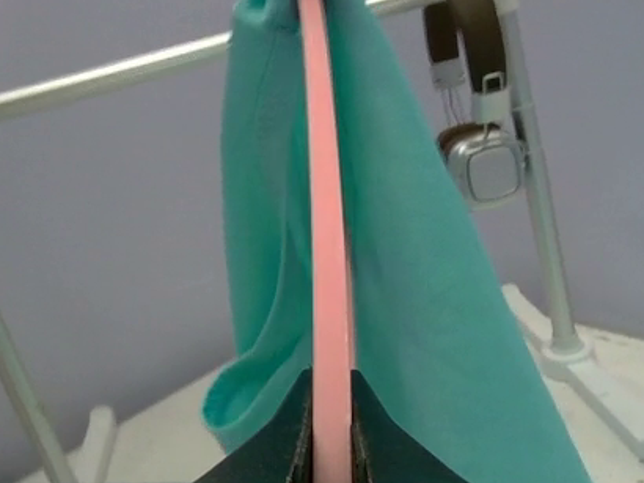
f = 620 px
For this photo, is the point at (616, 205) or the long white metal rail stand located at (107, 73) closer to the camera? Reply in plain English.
The closer one is the long white metal rail stand located at (107, 73).
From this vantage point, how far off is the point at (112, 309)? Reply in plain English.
Around 854 mm.
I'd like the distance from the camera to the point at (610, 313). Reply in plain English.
Maybe 771 mm.
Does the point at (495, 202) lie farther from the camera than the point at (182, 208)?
no
